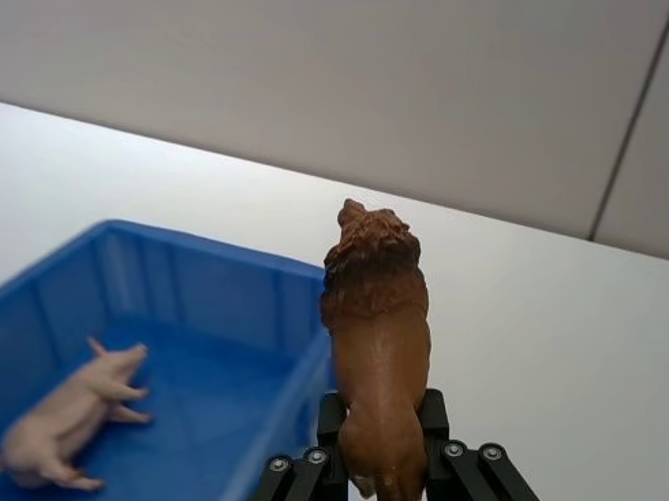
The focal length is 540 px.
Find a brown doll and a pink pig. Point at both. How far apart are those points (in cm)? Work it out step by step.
Brown doll: pixel (376, 298), depth ≈ 15.8 cm
Pink pig: pixel (38, 447), depth ≈ 24.8 cm
Offset across the image ≈ 17.2 cm
Depth offset = 24.8 - 15.8 = 9.0 cm
Straight-line distance = √(offset across the image² + depth offset²) = √(17.2² + 9.0²) = 19.4 cm
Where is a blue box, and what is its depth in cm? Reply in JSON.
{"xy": [224, 314], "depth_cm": 34.7}
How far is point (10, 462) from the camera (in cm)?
24.5
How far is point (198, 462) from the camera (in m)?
0.280
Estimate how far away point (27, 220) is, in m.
0.468
